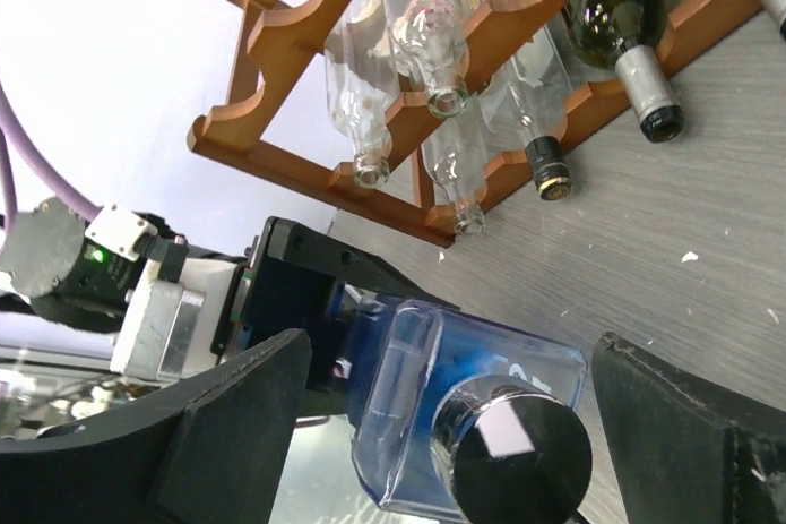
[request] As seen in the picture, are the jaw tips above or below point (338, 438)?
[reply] Above
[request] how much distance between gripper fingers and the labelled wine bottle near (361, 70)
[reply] 34.3 centimetres
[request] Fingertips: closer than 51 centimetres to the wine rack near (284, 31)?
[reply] Yes
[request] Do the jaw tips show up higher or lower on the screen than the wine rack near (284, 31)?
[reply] Lower
